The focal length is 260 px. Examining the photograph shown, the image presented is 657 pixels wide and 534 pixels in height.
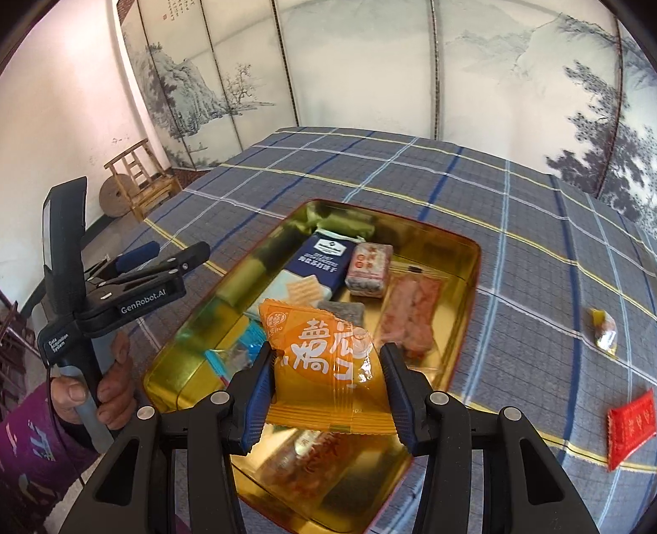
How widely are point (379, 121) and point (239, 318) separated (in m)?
0.71

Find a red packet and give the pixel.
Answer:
(632, 421)

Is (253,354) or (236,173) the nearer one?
(253,354)

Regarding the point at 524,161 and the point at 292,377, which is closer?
the point at 292,377

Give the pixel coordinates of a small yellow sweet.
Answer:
[605,332]

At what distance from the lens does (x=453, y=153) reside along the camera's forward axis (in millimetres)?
442

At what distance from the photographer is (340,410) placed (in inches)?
3.77

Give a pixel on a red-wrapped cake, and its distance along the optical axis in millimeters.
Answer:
(369, 269), 217 millimeters

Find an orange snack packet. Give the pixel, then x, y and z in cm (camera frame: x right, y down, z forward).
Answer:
(323, 366), at (-0.2, 3.7, 9.3)

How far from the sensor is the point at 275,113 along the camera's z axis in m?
0.89

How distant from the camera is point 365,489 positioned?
118 mm

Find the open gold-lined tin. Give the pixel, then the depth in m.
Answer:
(470,265), 0.200 m

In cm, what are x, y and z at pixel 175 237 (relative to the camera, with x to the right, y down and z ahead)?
(-23.7, -4.8, 35.0)

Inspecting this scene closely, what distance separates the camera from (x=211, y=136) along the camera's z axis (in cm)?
123.7

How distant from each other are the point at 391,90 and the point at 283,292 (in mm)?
675

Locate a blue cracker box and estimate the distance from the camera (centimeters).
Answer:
[321, 265], 23.8 centimeters

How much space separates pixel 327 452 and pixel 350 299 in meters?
0.13

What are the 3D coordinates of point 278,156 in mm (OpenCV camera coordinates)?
(-105, -237, 510)

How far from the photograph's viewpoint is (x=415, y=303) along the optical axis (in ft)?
0.62

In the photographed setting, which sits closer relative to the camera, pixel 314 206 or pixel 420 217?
pixel 314 206

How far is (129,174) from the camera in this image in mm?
1470

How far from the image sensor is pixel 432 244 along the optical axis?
220 millimetres

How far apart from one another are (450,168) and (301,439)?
442mm
